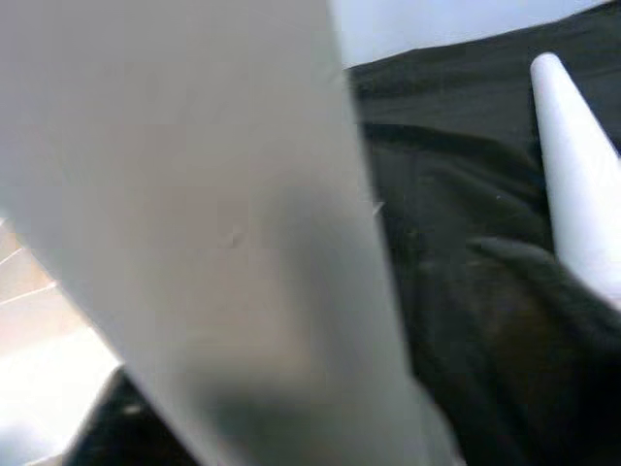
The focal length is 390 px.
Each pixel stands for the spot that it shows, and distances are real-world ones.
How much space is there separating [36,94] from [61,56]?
1.2 cm

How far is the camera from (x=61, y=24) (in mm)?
82

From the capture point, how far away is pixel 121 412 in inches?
2.55

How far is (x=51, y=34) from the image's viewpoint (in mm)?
83

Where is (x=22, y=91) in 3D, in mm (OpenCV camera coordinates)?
(-65, -31, 89)

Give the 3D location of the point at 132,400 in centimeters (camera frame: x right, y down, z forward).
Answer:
(-3.1, 3.0, 6.8)

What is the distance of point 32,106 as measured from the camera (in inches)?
3.54

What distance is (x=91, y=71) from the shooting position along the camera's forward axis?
3.34 inches

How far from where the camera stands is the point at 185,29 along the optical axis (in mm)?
86

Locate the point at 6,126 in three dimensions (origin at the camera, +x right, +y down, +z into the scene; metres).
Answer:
(-0.073, -0.025, 0.094)

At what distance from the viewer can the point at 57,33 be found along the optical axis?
0.271ft

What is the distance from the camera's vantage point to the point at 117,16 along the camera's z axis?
8.1 centimetres

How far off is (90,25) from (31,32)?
0.044 ft

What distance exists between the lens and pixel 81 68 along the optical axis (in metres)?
0.09
